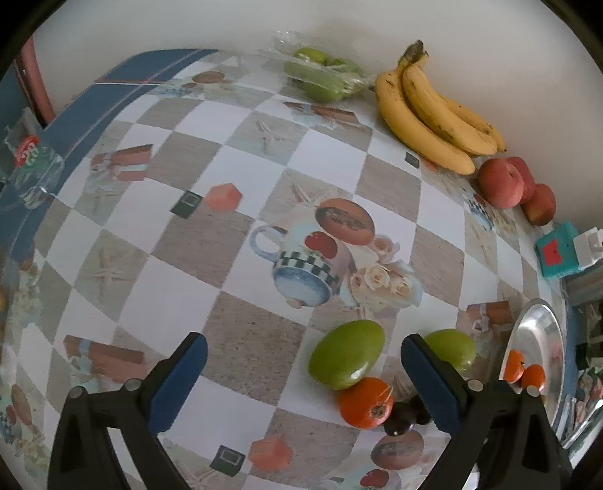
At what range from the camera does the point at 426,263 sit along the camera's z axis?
0.190 m

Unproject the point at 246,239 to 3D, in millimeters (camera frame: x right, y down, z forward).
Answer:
(-41, -5, 174)

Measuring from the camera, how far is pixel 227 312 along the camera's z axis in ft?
0.493

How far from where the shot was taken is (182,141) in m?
0.200

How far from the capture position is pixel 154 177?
0.182 m

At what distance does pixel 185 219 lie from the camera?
172 millimetres

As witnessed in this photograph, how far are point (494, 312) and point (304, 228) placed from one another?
0.221 metres

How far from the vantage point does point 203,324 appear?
0.144 metres

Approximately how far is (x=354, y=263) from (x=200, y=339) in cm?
12.5

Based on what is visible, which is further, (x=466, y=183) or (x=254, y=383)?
(x=466, y=183)

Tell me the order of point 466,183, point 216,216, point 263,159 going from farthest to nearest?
point 466,183, point 263,159, point 216,216

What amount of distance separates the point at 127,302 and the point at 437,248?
0.878ft

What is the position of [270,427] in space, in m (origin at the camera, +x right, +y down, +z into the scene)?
(-0.021, 0.120, 0.122)

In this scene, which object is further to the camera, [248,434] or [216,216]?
[216,216]

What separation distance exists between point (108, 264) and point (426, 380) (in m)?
0.223

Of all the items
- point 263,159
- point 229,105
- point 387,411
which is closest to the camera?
point 387,411

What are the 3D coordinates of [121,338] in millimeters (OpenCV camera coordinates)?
(-132, 64, 126)

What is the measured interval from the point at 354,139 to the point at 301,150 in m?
0.065

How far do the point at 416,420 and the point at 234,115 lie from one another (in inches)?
12.72

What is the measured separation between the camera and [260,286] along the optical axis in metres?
0.161

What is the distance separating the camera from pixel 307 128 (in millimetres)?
231

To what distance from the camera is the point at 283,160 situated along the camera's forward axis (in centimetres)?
20.8

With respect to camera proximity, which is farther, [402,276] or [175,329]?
[402,276]
